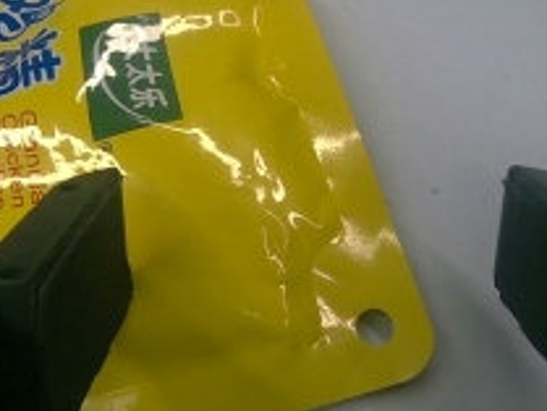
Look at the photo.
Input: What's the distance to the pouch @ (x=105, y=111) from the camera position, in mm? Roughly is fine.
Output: The pouch @ (x=105, y=111) has a depth from the camera of 118 millimetres.
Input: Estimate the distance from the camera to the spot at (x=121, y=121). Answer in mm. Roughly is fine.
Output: The picture puts the spot at (x=121, y=121) at a depth of 116 millimetres.
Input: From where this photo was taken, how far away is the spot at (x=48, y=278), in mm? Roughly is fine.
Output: Relative to the camera, the spot at (x=48, y=278) sits at a depth of 65 millimetres.
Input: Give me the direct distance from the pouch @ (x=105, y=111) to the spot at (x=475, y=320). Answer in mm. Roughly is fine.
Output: As the crow flies, the pouch @ (x=105, y=111) to the spot at (x=475, y=320) is 86 millimetres.
